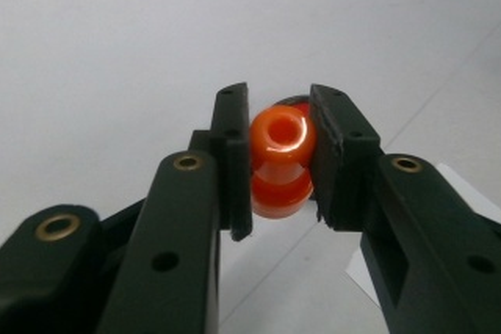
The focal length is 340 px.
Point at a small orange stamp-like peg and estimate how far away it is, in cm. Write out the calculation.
Location: (281, 126)
Edges: (283, 105), (283, 217)
Size in the image = 217 - 105 = 112 px
Actual size: about 3.7 cm
Distance from the camera = focal length * actual size / size in the image = 340 * 3.7 / 112 = 11.2 cm
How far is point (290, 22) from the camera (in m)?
0.279
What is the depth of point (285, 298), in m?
0.153
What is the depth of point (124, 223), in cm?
7.7
